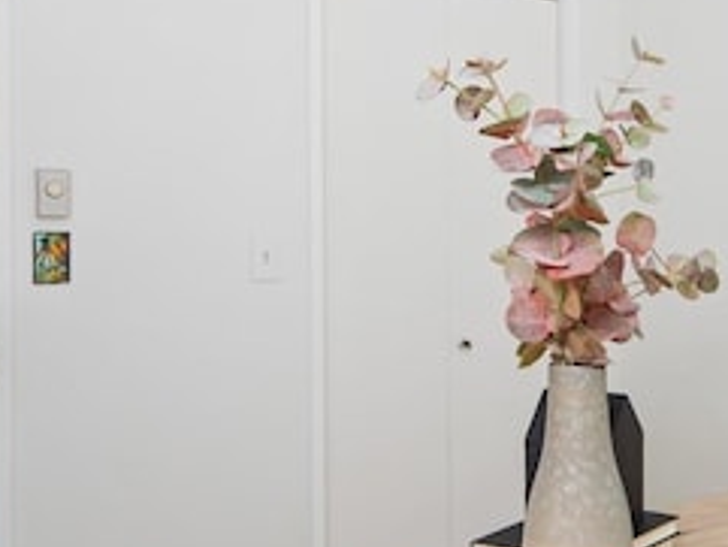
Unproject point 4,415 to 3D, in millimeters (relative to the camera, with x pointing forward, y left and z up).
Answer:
(2606, 811, -329)

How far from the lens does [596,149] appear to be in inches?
41.8

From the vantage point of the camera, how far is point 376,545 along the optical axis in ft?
10.4

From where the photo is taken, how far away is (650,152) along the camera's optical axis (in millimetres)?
3455

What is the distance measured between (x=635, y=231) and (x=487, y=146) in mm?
2314

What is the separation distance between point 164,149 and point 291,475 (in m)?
0.96

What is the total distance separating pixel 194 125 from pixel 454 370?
44.2 inches

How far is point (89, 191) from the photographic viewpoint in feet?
8.84

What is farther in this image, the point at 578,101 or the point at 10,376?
the point at 578,101

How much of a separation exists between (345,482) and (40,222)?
3.70ft

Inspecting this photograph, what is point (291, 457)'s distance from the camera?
9.77 feet

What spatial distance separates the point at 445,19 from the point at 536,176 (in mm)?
2364

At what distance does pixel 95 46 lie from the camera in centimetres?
270

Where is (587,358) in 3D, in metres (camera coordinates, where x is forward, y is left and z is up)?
(1.06, -0.24, -0.09)

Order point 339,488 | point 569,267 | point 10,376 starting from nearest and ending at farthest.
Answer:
point 569,267 < point 10,376 < point 339,488

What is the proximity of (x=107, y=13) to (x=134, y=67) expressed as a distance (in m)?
0.14

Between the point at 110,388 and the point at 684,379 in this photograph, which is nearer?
the point at 110,388

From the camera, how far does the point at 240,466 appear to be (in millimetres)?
2904

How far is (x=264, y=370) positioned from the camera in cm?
294

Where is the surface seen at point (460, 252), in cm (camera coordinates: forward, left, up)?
(334, -32, 7)

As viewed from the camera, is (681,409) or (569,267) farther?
(681,409)

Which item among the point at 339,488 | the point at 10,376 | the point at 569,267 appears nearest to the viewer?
the point at 569,267

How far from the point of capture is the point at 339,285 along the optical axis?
122 inches
